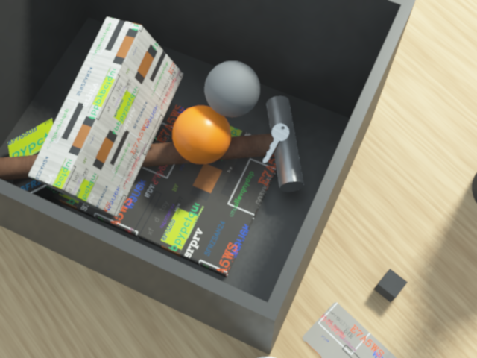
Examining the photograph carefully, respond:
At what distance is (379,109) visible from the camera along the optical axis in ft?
2.370

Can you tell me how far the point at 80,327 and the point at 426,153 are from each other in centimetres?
43.6

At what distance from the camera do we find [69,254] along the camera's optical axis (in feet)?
2.046

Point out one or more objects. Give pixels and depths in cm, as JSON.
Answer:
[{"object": "block", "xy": [390, 286], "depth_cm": 61.5}, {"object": "key", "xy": [277, 137], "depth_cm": 65.8}]

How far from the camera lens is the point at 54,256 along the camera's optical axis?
0.665 m

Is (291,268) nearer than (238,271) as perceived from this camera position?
Yes

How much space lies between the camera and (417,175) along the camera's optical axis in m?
0.688

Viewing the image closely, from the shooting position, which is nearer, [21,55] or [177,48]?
[21,55]

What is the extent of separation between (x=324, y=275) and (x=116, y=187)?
24.1cm

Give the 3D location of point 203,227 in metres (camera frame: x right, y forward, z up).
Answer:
(-0.039, 0.654, -0.054)

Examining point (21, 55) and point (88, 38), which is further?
point (88, 38)

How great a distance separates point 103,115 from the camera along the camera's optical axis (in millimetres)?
545

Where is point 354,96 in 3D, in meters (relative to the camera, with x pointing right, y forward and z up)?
(0.130, 0.670, 0.093)

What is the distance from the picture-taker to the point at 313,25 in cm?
59.1

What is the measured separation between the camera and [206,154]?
0.609 m

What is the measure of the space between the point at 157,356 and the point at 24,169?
9.67 inches

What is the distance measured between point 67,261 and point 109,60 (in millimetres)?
241

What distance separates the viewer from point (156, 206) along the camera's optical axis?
0.666 m
